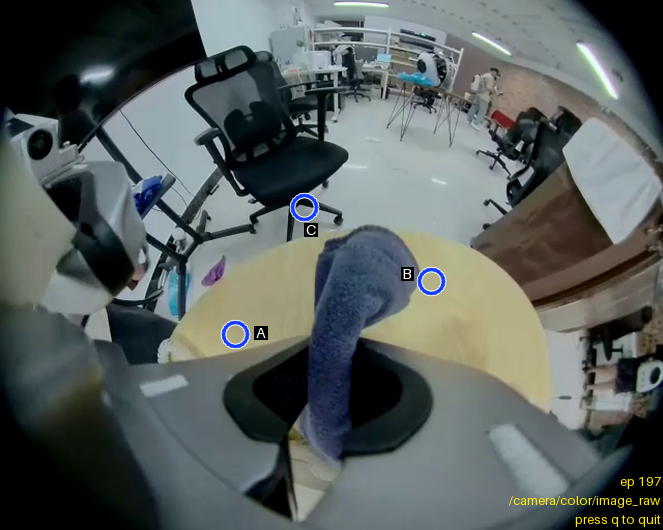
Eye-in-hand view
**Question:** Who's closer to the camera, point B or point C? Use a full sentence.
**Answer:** Of point B and point C, the one in front from the camera's view is point B.

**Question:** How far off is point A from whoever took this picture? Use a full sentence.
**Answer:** In this image, the depth of point A is roughly 0.139 m.

